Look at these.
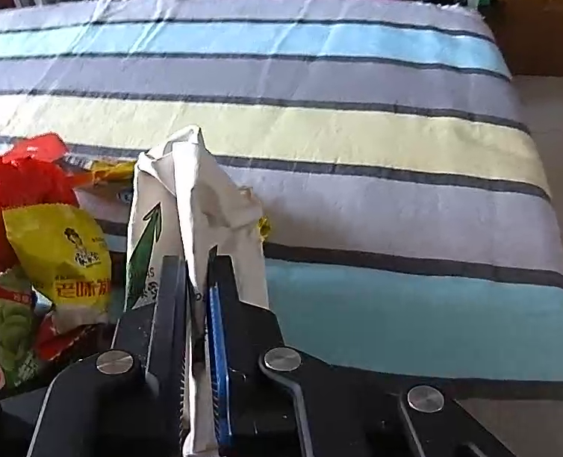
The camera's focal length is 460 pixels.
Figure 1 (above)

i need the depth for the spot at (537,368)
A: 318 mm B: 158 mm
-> B
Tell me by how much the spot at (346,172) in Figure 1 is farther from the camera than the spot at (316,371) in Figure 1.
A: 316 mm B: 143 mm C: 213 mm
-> B
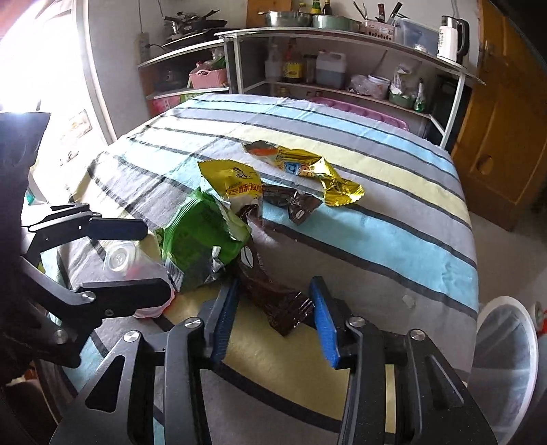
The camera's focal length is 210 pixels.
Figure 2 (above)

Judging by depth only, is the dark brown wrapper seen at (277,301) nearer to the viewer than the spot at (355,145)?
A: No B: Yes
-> B
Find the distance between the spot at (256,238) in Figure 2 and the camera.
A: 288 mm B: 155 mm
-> B
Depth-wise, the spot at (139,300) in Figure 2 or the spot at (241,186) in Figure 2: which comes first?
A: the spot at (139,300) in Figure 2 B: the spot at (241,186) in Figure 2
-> A
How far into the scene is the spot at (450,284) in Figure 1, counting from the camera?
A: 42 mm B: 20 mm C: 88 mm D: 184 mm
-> D
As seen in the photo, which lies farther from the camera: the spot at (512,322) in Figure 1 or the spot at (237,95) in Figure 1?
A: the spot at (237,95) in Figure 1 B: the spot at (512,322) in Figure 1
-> A
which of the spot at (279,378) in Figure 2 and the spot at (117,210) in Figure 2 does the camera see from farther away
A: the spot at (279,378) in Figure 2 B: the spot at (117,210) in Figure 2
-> B
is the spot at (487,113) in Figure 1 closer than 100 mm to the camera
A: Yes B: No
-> B
